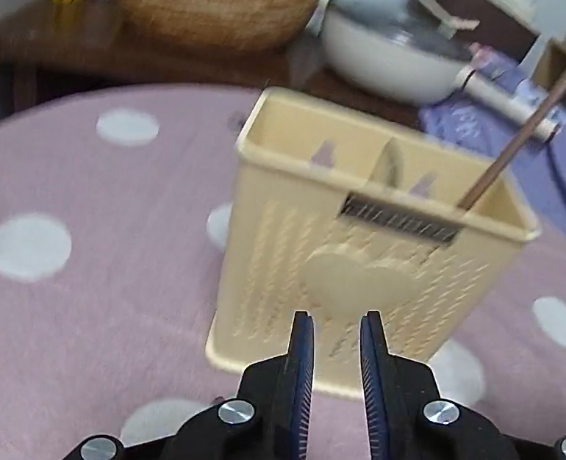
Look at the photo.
Input: The surface at (x=87, y=121) and the surface at (x=287, y=164): which one is nearer to the camera?
Output: The surface at (x=287, y=164).
Input: Work out whether the surface at (x=256, y=324) or the surface at (x=266, y=454) is the more distant one.
Output: The surface at (x=256, y=324).
Input: What is the distance between the surface at (x=87, y=121) and the surface at (x=503, y=205), measured point to point?
Output: 421 mm.
Input: What is the distance between the camera and the surface at (x=76, y=371)?
Output: 243 mm.
